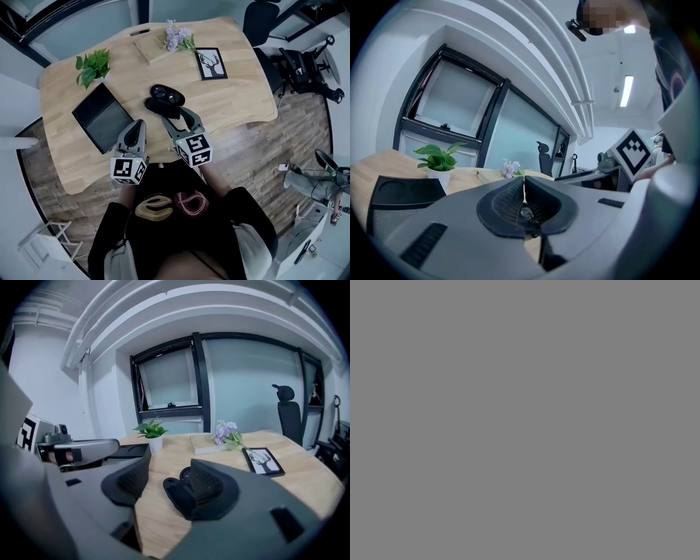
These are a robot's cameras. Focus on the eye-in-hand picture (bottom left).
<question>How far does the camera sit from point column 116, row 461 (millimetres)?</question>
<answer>309 millimetres</answer>
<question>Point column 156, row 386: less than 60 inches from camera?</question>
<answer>yes</answer>
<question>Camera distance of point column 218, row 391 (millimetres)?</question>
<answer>842 millimetres</answer>
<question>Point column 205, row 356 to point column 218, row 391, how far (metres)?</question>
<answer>0.422 metres</answer>
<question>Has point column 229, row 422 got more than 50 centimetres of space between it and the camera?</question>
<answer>yes</answer>
